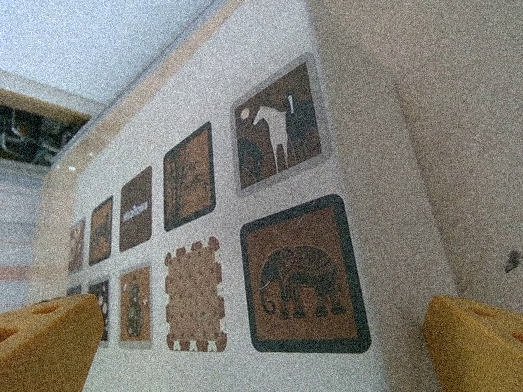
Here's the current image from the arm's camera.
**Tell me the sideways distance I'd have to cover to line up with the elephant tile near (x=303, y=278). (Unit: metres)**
Right: 0.011 m.

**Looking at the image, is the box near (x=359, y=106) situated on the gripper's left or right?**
Right.

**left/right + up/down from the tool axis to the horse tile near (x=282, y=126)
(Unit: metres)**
Right: 0.006 m, up: 0.046 m.

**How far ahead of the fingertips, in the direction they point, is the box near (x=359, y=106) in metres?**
Approx. 0.043 m.

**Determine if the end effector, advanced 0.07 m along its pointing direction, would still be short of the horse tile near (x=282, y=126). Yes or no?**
No.

